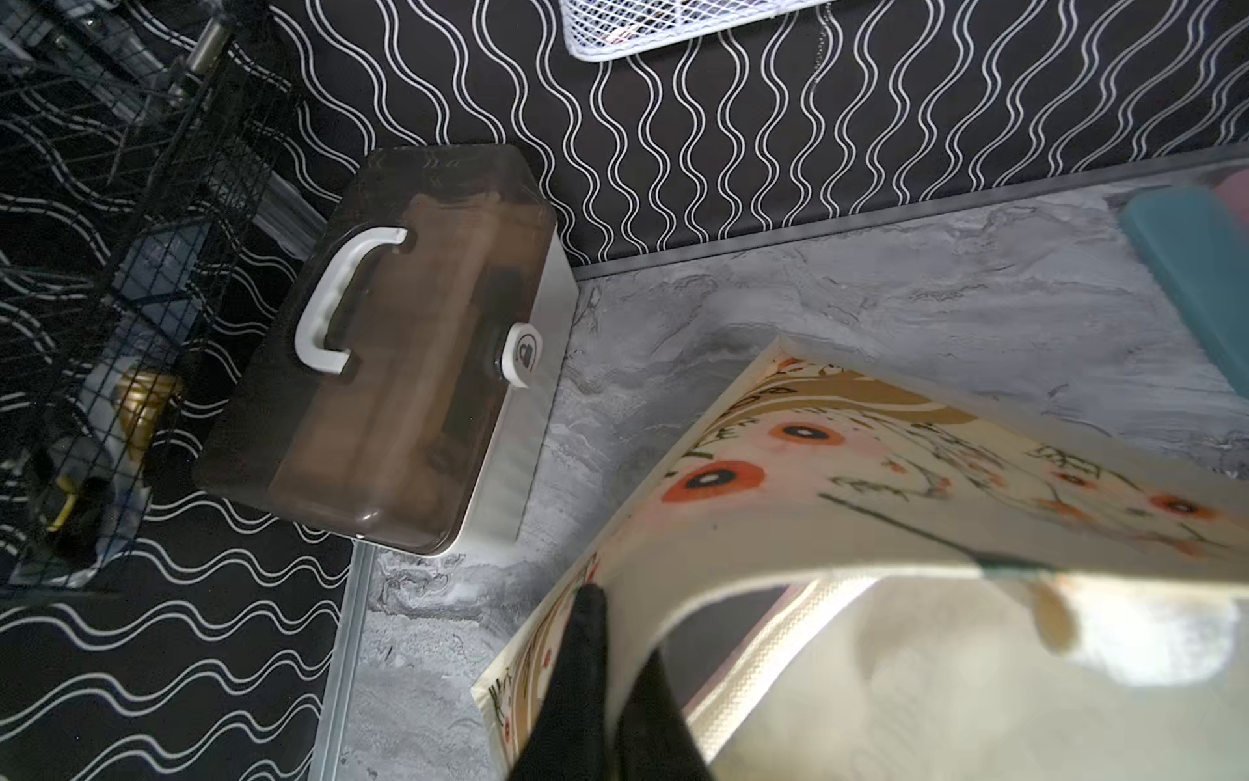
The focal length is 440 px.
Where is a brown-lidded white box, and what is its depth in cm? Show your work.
Location: (405, 339)
Edge pixels: (345, 536), (468, 144)
Span in the image = √((468 - 345)² + (536 - 144)²) = 411 px
Actual span ≈ 31.8 cm
Depth = focal length · actual span / span in the image = 440 · 31.8 / 411 = 34.0 cm
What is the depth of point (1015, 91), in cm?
42.9
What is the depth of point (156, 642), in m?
0.339
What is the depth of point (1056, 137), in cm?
47.3
